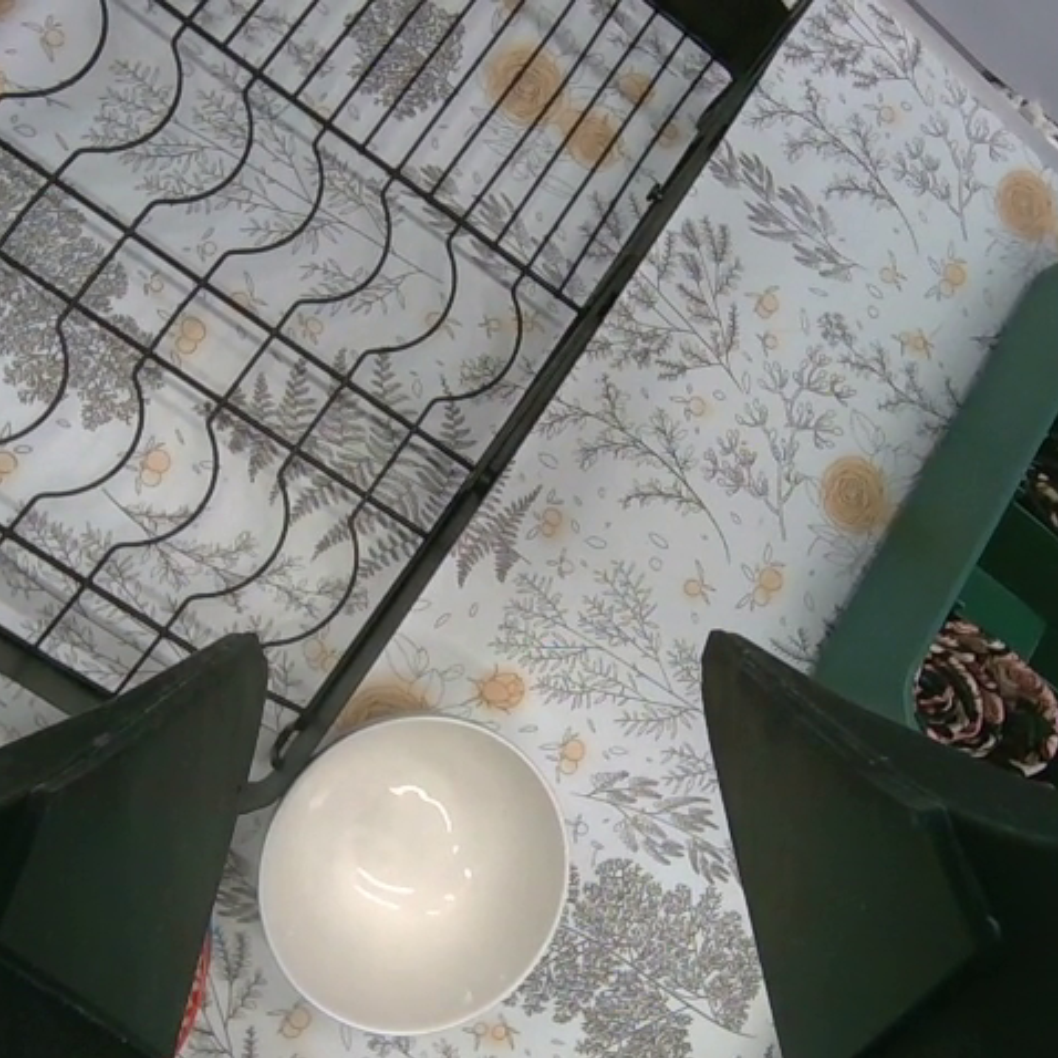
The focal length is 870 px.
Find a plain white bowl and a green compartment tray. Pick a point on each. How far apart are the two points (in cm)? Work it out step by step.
Plain white bowl: at (415, 870), depth ≈ 38.6 cm
Green compartment tray: at (1019, 532), depth ≈ 40.6 cm
Difference in the image plane ≈ 32.0 cm
Depth difference = 40.6 − 38.6 = 2.0 cm
Total distance = √(difference in the image plane² + depth difference²) = √(32.0² + 2.0²) = 32.1 cm
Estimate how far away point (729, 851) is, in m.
0.420
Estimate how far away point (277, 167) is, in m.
0.392
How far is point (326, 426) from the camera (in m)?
0.391
